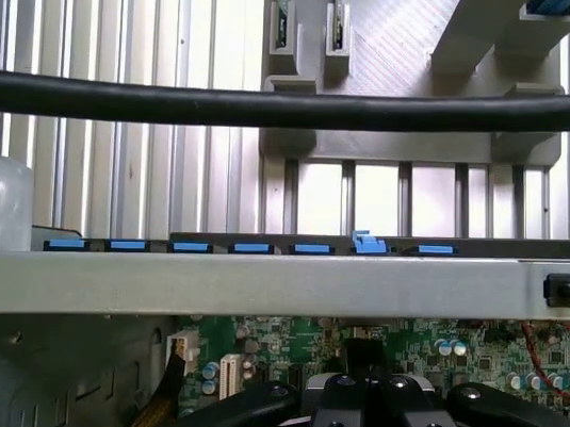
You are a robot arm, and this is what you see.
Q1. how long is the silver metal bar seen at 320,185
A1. 4.8 centimetres

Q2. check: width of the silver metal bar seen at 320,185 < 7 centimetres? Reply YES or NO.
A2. YES

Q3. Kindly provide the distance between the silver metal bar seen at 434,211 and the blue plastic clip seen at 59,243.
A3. 22.5 centimetres

